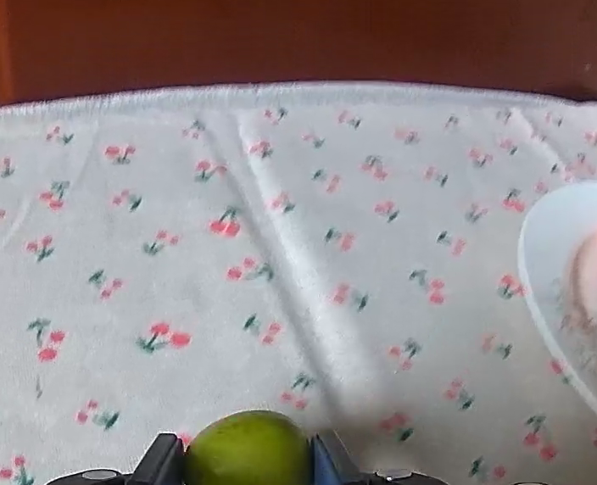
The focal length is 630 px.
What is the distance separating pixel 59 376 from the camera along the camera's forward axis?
19.6 cm

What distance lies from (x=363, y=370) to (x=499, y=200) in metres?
0.143

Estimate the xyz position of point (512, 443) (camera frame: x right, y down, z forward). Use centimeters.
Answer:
(7.7, 7.0, 20.8)

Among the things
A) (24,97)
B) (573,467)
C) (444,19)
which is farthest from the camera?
(444,19)

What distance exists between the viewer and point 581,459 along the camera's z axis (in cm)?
20.7

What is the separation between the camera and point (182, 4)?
0.956 feet

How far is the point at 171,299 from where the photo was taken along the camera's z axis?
0.754 ft

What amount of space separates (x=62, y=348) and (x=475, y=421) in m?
0.147

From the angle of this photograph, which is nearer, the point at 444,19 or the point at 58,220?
the point at 58,220

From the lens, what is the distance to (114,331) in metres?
0.214

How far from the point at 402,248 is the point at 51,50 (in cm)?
19.1

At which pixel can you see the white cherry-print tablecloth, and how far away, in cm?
[122,286], 23.0 cm

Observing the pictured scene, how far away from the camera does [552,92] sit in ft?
1.360

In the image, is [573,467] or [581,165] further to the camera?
[581,165]

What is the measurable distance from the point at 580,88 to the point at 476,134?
0.124m

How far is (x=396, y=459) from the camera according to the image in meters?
0.195

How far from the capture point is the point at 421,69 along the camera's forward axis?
1.209 ft

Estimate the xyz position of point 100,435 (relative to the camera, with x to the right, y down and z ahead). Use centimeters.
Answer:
(-6.1, 6.0, 18.3)

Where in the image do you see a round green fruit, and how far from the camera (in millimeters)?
[247,468], 133 millimeters
